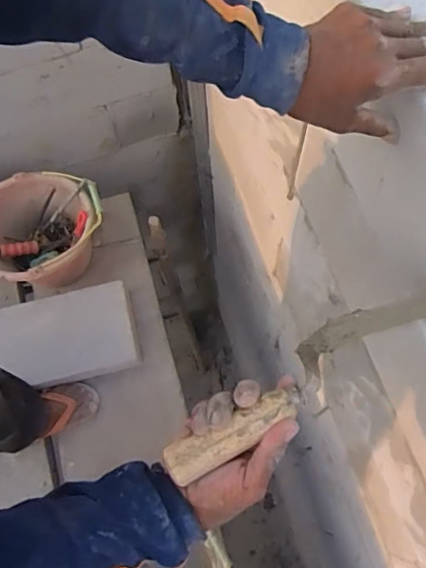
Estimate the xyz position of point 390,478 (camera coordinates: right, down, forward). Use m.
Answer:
(0.289, 0.316, 0.874)

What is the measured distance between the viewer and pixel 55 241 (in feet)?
4.63

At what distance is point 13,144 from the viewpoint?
151.0cm

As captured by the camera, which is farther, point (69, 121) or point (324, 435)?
point (69, 121)

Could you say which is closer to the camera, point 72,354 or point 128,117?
point 72,354

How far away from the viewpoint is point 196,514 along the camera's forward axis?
0.44m

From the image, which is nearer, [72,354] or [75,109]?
[72,354]

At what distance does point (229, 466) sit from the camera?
444mm

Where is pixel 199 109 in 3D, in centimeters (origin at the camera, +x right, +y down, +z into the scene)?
(-3.9, -51.7, 154.8)

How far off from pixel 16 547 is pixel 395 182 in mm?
455

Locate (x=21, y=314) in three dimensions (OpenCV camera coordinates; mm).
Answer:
(-466, 74, 1282)

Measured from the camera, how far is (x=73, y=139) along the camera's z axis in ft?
5.14

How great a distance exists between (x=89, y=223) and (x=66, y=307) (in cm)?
22.1

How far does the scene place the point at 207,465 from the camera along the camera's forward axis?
0.44m

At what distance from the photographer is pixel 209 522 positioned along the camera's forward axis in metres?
0.45

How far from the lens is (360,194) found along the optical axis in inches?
24.16

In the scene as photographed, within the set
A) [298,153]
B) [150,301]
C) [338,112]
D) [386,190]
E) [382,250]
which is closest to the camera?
[338,112]

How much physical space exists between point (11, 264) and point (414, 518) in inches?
42.18

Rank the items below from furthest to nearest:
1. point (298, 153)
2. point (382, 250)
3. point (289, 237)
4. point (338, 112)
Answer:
point (289, 237)
point (298, 153)
point (382, 250)
point (338, 112)

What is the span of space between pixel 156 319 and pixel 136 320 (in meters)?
0.05

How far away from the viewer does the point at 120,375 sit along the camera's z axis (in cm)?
132.1

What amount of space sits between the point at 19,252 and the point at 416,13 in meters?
1.12

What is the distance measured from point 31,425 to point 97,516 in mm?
875
